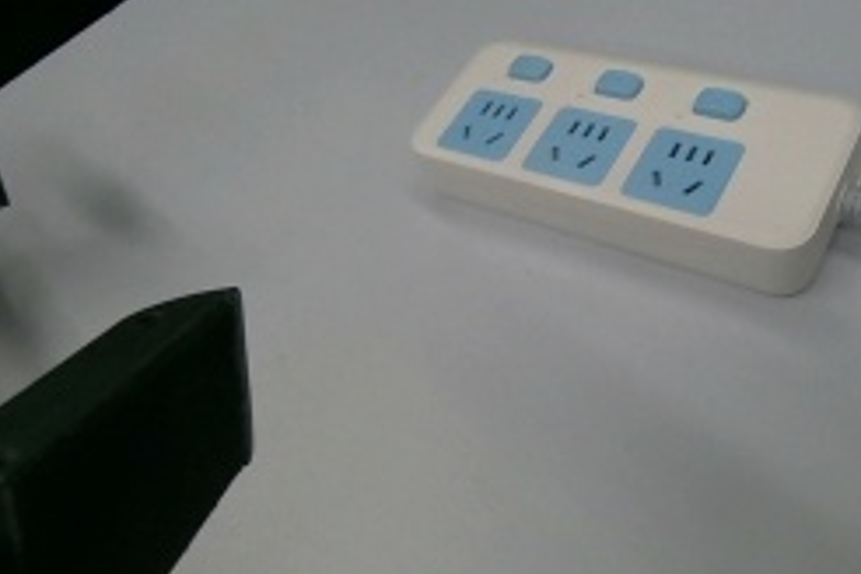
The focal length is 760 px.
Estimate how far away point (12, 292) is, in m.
0.377
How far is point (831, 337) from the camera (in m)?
0.244
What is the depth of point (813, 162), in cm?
25.2
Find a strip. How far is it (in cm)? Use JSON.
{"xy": [642, 162], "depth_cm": 27.2}
